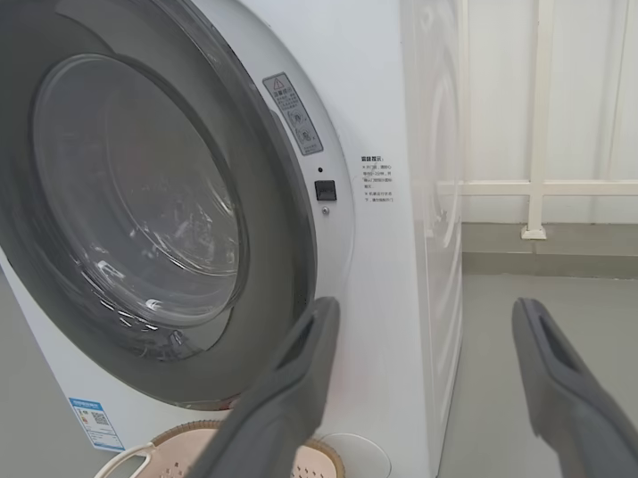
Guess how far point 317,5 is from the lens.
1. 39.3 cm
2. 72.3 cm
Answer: 1
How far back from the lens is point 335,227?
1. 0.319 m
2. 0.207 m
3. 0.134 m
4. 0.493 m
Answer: 4
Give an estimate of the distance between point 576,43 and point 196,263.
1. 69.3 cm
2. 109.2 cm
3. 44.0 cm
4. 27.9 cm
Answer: 2
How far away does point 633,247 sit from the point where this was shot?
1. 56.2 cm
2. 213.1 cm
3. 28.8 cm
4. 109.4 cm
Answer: 4
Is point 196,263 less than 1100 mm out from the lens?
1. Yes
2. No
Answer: 1
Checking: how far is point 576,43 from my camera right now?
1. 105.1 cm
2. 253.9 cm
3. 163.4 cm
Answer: 1
